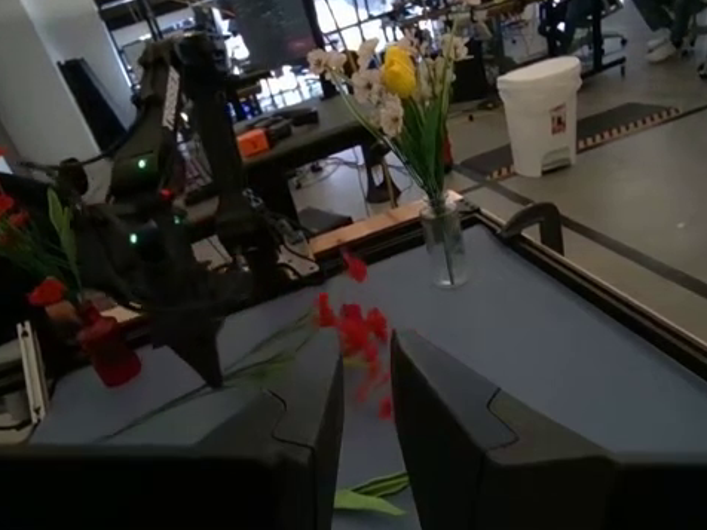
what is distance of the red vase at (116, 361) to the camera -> 0.70 m
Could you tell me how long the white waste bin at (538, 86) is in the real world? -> 0.63 m
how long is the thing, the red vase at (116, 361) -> 0.11 m
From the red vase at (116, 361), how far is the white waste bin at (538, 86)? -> 2.80 m
